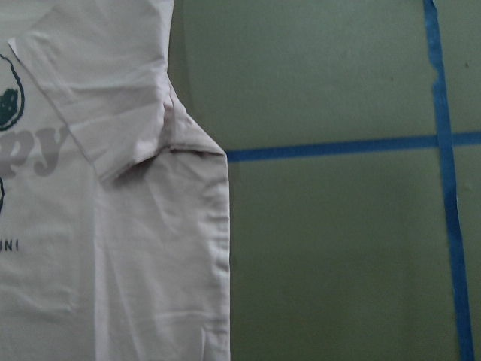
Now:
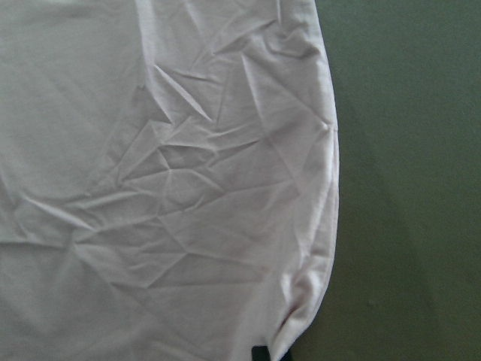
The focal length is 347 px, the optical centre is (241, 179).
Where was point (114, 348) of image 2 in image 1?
out of view
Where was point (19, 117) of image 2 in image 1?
out of view
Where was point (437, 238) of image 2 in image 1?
out of view
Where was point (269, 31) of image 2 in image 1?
out of view
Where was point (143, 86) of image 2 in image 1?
out of view
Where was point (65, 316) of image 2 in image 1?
out of view
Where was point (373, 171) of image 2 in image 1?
out of view
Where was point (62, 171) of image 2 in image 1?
out of view
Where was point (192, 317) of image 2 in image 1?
out of view
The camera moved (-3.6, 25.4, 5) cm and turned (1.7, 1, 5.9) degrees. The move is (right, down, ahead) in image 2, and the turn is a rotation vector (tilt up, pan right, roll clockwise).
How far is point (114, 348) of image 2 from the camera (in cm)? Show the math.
Same point in image 1: out of view, so can't triangulate
Estimated depth ≈ 20.2 cm
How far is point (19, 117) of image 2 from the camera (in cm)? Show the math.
Same point in image 1: out of view, so can't triangulate
Estimated depth ≈ 22.9 cm
